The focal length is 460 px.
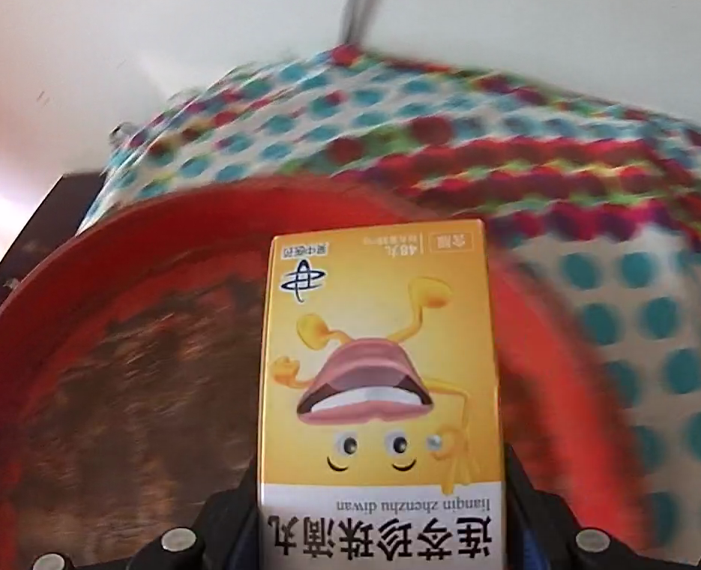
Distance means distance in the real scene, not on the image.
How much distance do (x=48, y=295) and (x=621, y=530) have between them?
292mm

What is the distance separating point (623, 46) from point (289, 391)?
1.194 feet

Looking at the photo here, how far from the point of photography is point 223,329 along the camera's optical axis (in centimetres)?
22.2

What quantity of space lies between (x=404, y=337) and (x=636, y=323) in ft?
0.56

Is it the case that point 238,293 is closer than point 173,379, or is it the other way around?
point 173,379

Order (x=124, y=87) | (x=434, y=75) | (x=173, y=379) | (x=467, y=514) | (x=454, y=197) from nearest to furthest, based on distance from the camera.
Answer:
(x=467, y=514), (x=173, y=379), (x=454, y=197), (x=434, y=75), (x=124, y=87)

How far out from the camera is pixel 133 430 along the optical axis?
194 millimetres

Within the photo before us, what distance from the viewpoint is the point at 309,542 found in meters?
0.08

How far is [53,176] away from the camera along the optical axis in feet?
2.09

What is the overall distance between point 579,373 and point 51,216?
659 mm

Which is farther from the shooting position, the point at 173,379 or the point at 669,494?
the point at 173,379

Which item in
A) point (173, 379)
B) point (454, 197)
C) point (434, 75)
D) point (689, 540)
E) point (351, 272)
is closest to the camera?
point (351, 272)

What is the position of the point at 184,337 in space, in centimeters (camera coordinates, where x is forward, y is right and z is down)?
(22.2, -8.4, 2.5)

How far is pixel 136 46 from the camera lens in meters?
0.41

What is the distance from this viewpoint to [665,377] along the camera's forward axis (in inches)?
6.85

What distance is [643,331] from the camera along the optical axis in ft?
0.64

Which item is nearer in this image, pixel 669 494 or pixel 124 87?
pixel 669 494

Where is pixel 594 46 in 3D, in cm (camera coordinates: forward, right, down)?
(29.4, 18.8, -19.5)

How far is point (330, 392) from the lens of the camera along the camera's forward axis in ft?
0.30

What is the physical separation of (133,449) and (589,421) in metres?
0.20

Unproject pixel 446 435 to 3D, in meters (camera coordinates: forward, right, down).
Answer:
(0.084, 0.018, 0.029)

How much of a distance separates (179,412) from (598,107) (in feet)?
1.19

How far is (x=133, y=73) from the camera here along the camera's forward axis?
0.44 meters
